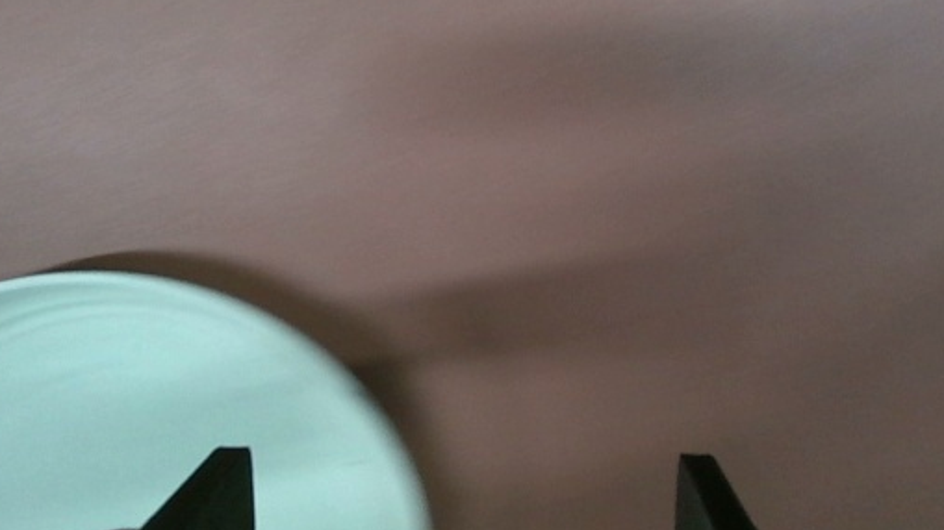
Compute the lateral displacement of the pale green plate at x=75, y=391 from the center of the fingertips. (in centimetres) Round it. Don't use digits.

Thirteen centimetres to the left.

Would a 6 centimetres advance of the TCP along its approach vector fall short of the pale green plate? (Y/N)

Y.

